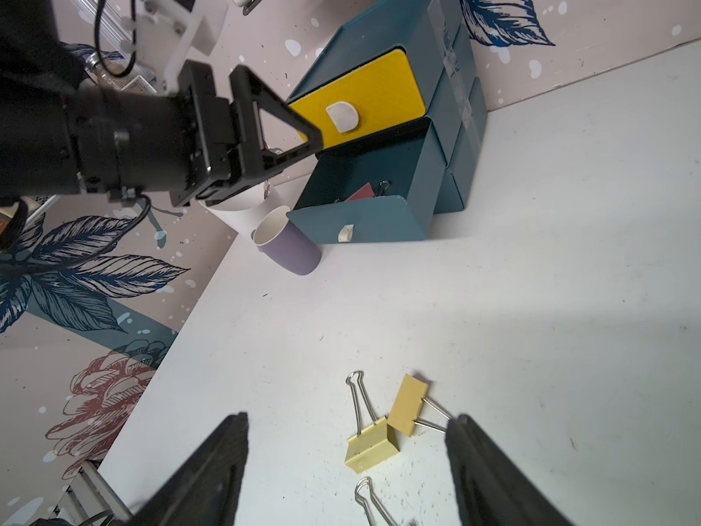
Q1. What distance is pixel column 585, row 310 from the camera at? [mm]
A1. 282 mm

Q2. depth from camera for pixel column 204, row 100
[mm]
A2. 174 mm

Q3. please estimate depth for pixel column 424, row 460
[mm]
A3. 281 mm

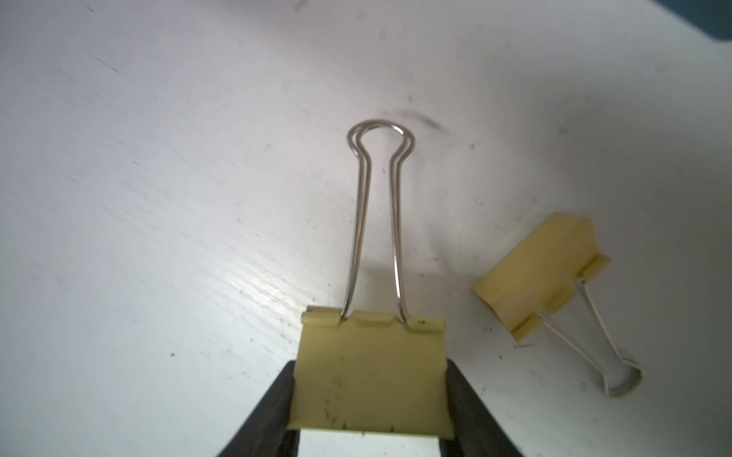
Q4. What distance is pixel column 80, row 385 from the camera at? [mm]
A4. 135 mm

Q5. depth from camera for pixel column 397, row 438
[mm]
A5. 125 mm

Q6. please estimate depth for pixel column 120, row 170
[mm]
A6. 131 mm

